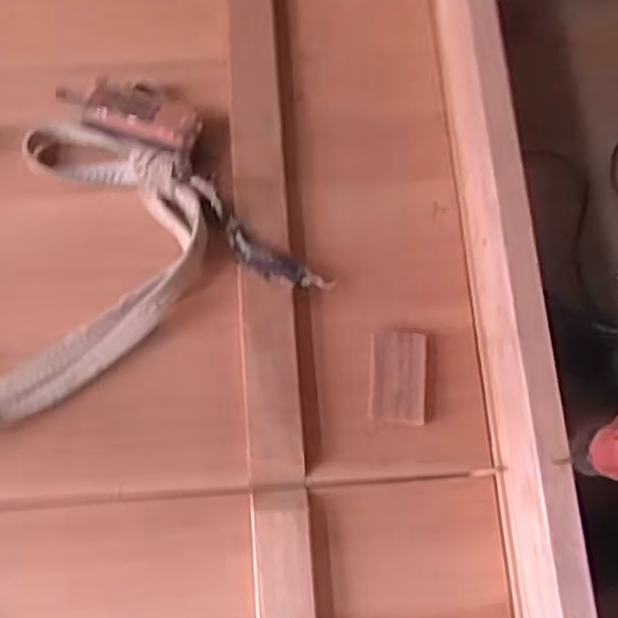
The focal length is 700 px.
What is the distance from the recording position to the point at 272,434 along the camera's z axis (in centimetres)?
92.0

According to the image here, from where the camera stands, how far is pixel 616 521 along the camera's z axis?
40.15 inches

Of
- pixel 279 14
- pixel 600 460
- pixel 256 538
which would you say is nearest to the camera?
pixel 600 460

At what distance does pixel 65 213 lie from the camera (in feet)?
3.437

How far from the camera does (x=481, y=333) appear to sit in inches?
39.63

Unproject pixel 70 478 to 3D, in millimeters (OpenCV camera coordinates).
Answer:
(-318, 226, 918)

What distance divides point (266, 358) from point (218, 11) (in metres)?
0.626

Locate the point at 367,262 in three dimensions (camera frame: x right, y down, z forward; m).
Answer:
(0.083, -0.066, 1.020)

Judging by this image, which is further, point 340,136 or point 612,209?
point 612,209

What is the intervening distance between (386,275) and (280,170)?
0.714 ft

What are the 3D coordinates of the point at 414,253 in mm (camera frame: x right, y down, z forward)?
(153, -80, 1034)

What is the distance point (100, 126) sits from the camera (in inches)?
40.50

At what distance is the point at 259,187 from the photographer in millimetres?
1023

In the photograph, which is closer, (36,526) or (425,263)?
(36,526)

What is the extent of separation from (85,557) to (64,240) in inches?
17.90

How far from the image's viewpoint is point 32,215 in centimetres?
104.2

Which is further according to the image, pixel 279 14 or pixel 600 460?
pixel 279 14

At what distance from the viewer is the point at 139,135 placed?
1.020m

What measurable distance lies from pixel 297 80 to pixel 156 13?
300mm

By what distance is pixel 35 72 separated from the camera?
3.568 ft

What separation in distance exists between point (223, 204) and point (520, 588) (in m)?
0.642

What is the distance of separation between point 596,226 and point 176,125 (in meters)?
0.727

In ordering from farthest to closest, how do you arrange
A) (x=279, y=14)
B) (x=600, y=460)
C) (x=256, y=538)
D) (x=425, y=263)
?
(x=279, y=14) > (x=425, y=263) > (x=256, y=538) > (x=600, y=460)
